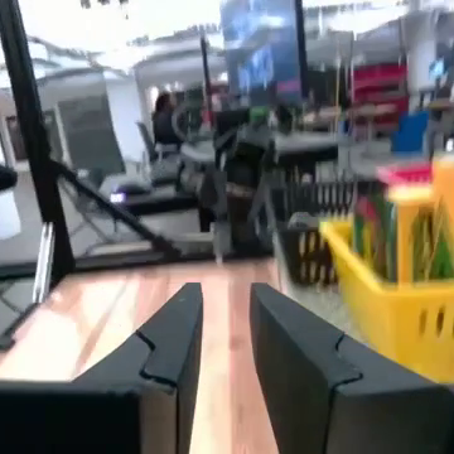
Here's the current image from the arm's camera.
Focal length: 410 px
[request] what depth is the black basket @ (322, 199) at
Write numbers in words.
[reply] Forty-two centimetres
[request] Left of the end effector or right of it, where's the black basket?
[reply] Right
